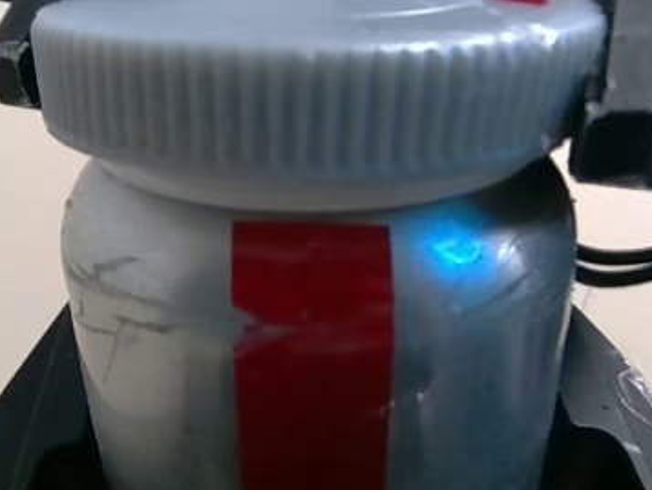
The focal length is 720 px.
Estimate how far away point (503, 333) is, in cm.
6.7
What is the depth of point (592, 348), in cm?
8.7
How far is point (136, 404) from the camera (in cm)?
7.1
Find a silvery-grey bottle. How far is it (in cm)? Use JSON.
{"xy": [302, 326], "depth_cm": 6.2}
